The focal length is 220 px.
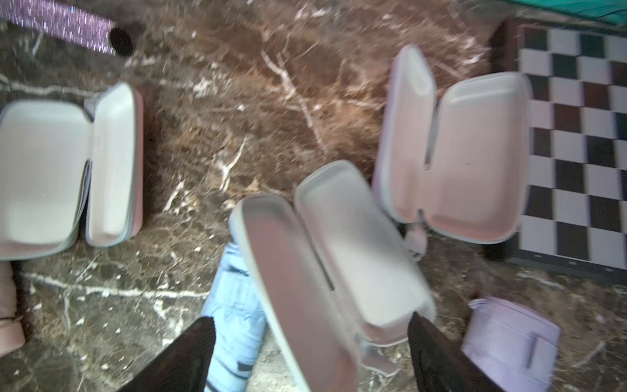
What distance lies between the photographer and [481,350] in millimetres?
203

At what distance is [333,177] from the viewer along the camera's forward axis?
0.246m

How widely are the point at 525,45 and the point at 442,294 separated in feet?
0.952

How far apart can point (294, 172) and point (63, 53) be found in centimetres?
37.8

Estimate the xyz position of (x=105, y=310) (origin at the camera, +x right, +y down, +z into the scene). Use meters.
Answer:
(-0.230, 0.113, 0.246)

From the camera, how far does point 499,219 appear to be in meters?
0.216

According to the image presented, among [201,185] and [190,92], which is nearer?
[201,185]

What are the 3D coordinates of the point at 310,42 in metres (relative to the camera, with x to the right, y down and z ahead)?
(0.001, -0.208, 0.308)

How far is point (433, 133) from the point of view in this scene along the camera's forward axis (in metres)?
0.267

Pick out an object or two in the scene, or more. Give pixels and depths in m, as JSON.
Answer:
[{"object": "open blue sleeve", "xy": [331, 257], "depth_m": 0.239}, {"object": "light blue umbrella", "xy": [233, 305], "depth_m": 0.208}, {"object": "lilac umbrella", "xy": [508, 342], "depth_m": 0.196}]

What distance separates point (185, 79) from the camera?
302mm

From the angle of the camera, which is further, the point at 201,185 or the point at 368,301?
the point at 201,185

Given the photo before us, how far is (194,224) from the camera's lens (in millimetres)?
263

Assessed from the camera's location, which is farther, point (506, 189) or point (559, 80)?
point (559, 80)

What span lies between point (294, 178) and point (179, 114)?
176 mm

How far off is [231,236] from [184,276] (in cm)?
6.5

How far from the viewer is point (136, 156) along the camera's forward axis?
25.0 cm

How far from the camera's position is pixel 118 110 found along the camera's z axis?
0.284 meters
